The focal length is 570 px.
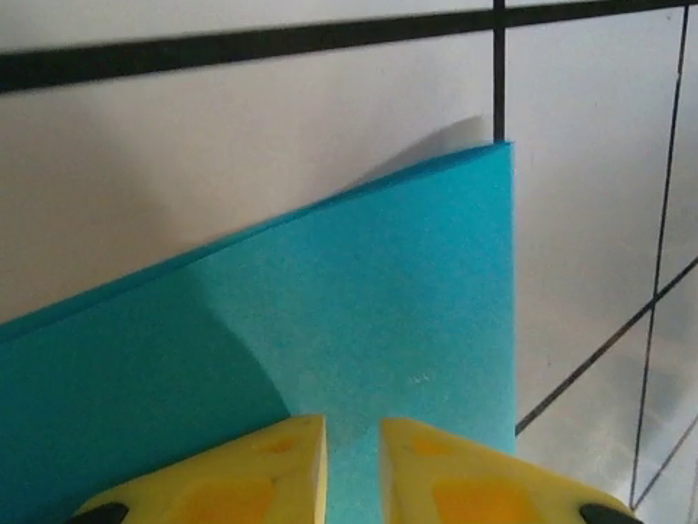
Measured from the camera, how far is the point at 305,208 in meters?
0.083

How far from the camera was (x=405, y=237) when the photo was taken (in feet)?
0.314

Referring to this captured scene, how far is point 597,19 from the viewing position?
13.1 cm

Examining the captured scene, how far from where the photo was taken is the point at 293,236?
0.080m

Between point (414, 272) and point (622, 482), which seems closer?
point (414, 272)

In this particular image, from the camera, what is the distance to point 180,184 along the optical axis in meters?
0.069

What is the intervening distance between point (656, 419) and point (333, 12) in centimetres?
23.2

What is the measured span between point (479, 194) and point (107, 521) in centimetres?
7.8

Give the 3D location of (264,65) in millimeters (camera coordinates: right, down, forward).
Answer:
(-11, -26, 73)

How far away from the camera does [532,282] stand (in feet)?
0.452

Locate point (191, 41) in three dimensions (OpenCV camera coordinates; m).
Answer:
(-0.019, -0.026, 0.065)

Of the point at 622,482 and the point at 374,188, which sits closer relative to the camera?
the point at 374,188

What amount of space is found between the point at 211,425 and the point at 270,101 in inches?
1.76

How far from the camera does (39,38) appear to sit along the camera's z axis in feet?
0.179

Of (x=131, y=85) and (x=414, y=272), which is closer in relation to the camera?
(x=131, y=85)

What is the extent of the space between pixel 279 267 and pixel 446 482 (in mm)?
35

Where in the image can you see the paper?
(372, 305)

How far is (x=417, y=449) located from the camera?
0.259 feet
